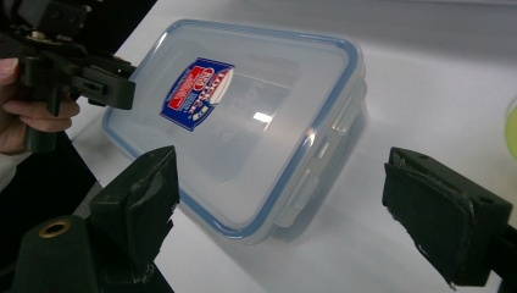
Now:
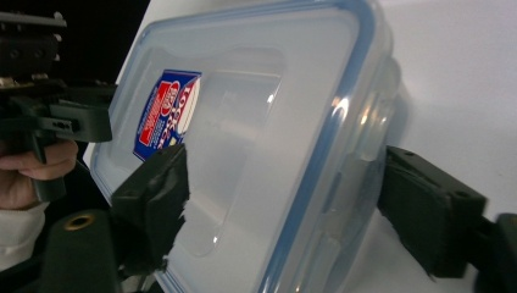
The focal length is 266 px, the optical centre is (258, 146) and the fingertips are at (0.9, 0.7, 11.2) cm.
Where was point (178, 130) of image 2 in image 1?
[211, 101]
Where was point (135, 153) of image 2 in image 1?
[163, 115]
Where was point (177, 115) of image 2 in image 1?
[210, 91]
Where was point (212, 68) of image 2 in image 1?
[244, 65]
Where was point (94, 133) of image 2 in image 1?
[117, 100]
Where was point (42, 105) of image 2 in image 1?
[75, 65]
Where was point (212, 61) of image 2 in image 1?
[244, 60]
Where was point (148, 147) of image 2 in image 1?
[177, 111]
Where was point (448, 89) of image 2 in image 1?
[391, 113]
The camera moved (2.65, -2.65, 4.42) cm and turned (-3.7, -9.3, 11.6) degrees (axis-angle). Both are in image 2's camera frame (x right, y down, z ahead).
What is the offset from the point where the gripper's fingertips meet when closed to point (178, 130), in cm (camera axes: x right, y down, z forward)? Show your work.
In image 1: (211, 101)
Lens distortion: small
Corrected for the turn = (211, 101) rotated by (3.7, 9.3, -11.6) degrees = (244, 90)
Parallax in x = 244 - 178 = 66 px
Pixels from centre = 244 - 258 = -14 px
Depth = (focal length * move right - pixels from centre * move ahead) / parallax = (266 * 2.65 - (-14) * 4.42) / 66 = (704.9 - (-61.88)) / 66 = 766.78 / 66 = 11.6 cm
Right of the camera = (x - centre x) * depth / focal length = (178 - 258) * 11.6 / 266 = -3.5 cm
Down from the camera = (y - centre y) * depth / focal length = (130 - 146) * 11.6 / 266 = -0.7 cm
Offset = (right, down, depth) - fingertips = (-3.5, -0.7, 11.6) - (0.9, 0.7, 11.2) = (-4.4, -1.4, 0.4) cm
Between the fingers? maybe
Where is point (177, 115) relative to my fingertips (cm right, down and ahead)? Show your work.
In image 1: (210, 91)
Lens distortion: small
Corrected for the turn = (210, 91) rotated by (3.7, 9.3, -11.6) degrees = (241, 81)
Parallax in x = 241 - 177 = 64 px
Pixels from centre = 241 - 258 = -17 px
Depth = (focal length * move right - pixels from centre * move ahead) / parallax = (266 * 2.65 - (-17) * 4.42) / 64 = (704.9 - (-75.14)) / 64 = 780.04 / 64 = 12.2 cm
Right of the camera = (x - centre x) * depth / focal length = (177 - 258) * 12.2 / 266 = -3.7 cm
Down from the camera = (y - centre y) * depth / focal length = (115 - 146) * 12.2 / 266 = -1.4 cm
Offset = (right, down, depth) - fingertips = (-3.7, -1.4, 12.2) - (0.9, 0.7, 11.2) = (-4.6, -2.1, 1.0) cm
Between the fingers? no
